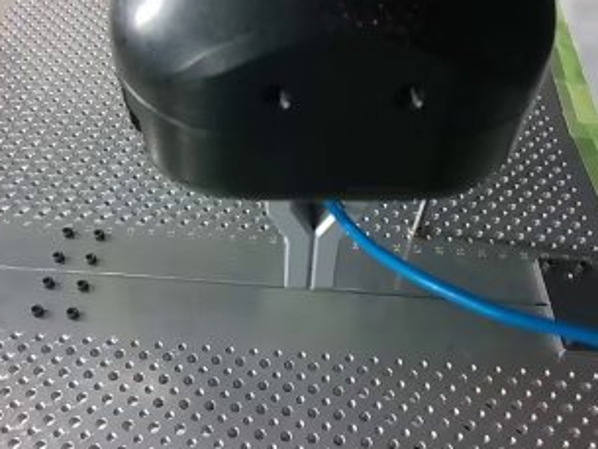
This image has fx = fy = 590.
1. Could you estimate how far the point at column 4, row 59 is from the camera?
0.75 m
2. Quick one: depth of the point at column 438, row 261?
0.57 m
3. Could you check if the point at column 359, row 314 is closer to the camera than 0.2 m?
no
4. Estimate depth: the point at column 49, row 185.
0.61 m
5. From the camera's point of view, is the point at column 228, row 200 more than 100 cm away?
no
